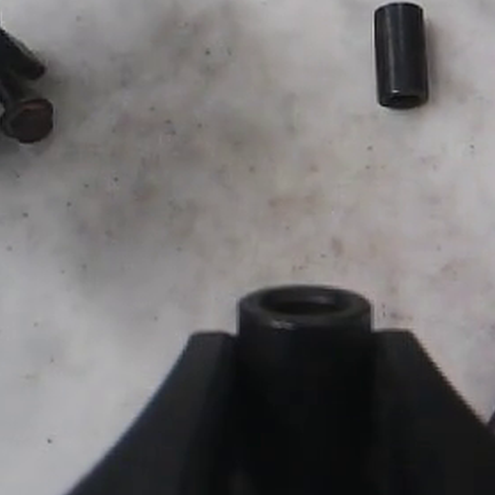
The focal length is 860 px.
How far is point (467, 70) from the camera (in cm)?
30.4
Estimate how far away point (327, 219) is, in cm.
30.2
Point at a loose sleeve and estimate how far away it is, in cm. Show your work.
Position in the image: (405, 55)
Edges: (398, 2), (403, 108)
Span in the image = sqrt((403 - 398)**2 + (108 - 2)**2) = 106 px
Physical span ~ 3.7 cm
Distance = focal length * physical span / span in the image = 860 * 3.7 / 106 = 30.0 cm
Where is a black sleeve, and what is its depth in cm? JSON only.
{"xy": [304, 447], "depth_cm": 10.6}
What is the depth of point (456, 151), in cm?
29.7
